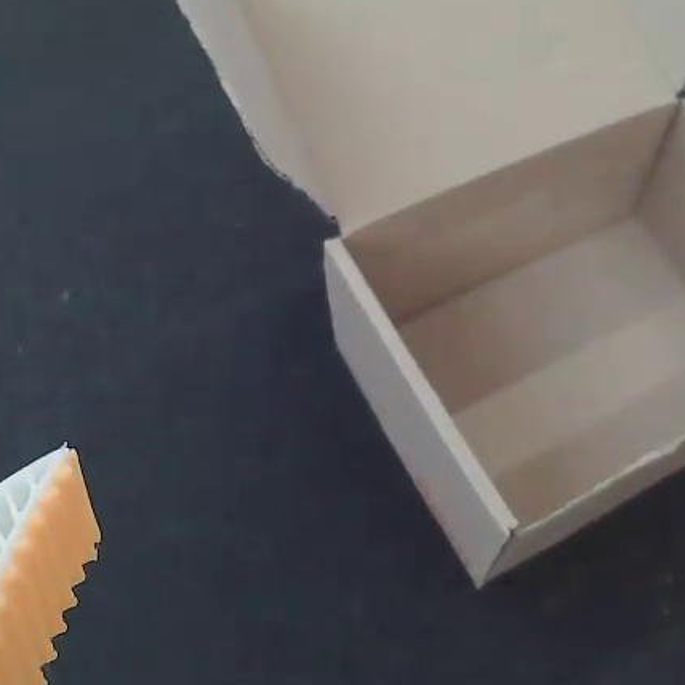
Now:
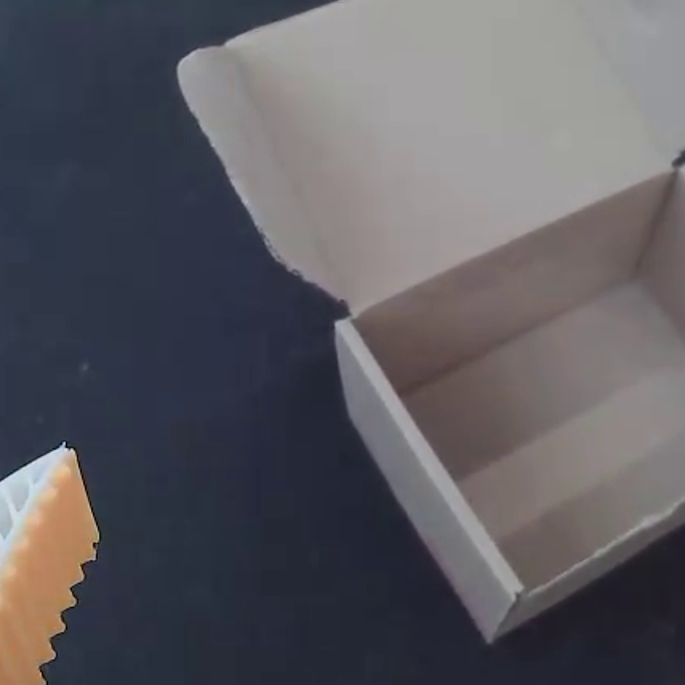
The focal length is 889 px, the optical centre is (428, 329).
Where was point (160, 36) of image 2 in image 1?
out of view
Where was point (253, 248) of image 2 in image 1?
[244, 177]
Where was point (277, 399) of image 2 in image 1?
[265, 329]
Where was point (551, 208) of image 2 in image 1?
[552, 134]
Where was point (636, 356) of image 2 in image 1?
[636, 293]
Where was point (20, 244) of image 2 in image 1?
[6, 174]
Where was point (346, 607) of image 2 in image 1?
[332, 546]
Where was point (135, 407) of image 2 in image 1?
[118, 337]
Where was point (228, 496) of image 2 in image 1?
[211, 429]
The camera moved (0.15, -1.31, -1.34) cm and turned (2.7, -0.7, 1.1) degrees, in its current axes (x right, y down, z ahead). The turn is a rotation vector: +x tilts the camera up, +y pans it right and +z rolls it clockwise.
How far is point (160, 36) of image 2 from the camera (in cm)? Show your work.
In image 1: out of view, so can't triangulate
Depth ~ 54.8 cm
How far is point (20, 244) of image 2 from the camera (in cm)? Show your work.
In image 1: (6, 174)
Lens distortion: too large to triangulate
Depth ~ 45.8 cm
